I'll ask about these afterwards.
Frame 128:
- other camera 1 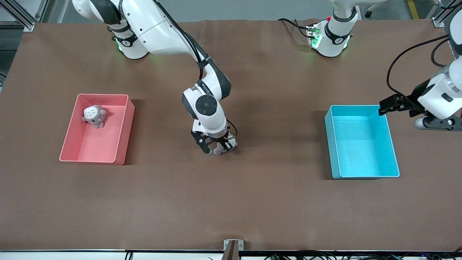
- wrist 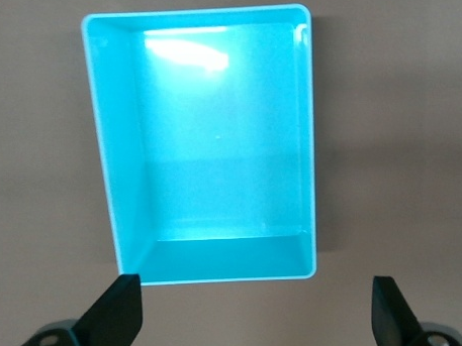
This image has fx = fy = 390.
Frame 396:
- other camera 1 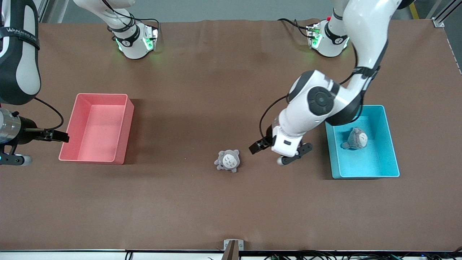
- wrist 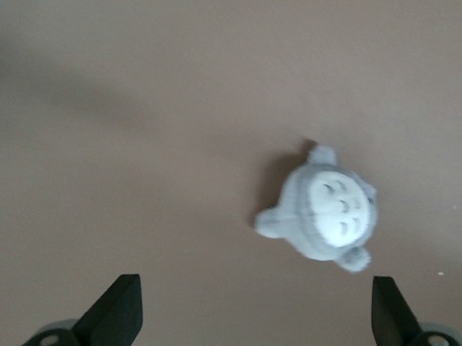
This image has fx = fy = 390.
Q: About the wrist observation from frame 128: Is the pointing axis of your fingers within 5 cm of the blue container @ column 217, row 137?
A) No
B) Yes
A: A
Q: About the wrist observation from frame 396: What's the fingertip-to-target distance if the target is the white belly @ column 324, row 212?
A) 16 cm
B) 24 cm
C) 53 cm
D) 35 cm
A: A
